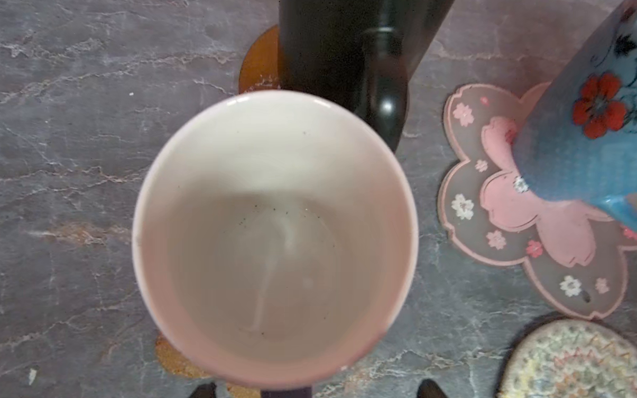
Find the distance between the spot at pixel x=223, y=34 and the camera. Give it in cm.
About 24.5 centimetres from the camera.
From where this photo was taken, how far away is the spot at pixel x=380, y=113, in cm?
13.7 centimetres, roughly.
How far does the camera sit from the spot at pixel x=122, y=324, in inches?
7.0 inches.
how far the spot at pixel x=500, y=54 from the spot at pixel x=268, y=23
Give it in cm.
I get 17.3 centimetres.
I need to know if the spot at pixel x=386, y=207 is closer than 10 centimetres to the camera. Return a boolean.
false
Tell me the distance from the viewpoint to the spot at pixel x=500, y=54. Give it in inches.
10.6 inches or so.
